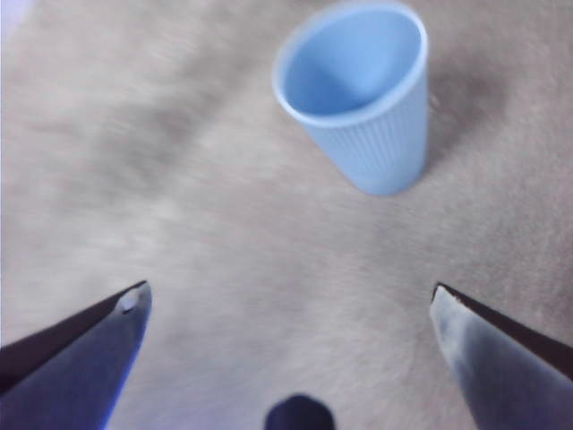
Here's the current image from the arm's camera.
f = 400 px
In camera coordinates, pixel (235, 264) has a depth of 31.3 cm.
In camera coordinates, pixel (468, 214) has a depth of 26.1 cm.
In camera coordinates, pixel (55, 163) has a depth of 46.5 cm.
In camera coordinates, pixel (167, 28) has a depth of 49.2 cm.
In camera coordinates, pixel (212, 56) has a depth of 43.3 cm.
In camera coordinates, pixel (110, 159) has a depth of 42.8 cm.
